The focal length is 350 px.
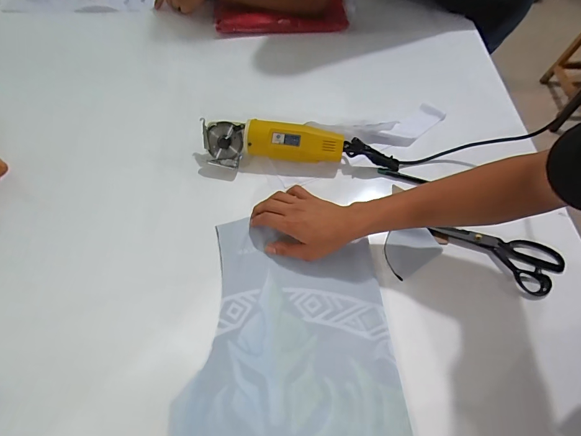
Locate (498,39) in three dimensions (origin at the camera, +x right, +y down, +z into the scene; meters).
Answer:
(0.553, -0.475, 0.925)

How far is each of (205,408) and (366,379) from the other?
202 millimetres

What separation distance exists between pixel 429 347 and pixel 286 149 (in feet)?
1.218

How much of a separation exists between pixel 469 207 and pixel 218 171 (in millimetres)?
395

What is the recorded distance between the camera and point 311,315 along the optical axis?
48.6cm

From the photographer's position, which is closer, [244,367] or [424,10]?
[244,367]

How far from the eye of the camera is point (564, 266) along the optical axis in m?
0.517

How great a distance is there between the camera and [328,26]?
83.9 cm

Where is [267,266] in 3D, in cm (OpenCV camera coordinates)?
(-3.4, 7.4, 52.7)

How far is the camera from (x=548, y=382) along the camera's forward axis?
0.440m

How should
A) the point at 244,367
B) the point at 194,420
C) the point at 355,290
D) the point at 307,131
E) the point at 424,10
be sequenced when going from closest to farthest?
the point at 194,420, the point at 244,367, the point at 355,290, the point at 307,131, the point at 424,10

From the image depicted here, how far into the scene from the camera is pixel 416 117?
68.0 cm

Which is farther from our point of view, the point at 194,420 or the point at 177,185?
the point at 177,185

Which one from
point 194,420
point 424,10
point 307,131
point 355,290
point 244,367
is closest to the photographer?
point 194,420

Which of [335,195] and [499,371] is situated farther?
[335,195]

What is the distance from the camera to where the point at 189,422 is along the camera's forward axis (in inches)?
16.13

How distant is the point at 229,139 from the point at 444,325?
0.445 m

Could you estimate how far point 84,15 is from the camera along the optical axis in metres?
0.883

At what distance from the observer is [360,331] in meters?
0.471

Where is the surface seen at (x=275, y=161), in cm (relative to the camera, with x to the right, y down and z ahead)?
(-2.6, -10.0, 61.4)

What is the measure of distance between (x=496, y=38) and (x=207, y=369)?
1.041m

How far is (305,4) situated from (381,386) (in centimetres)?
79.6

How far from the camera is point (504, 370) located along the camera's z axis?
0.449 meters
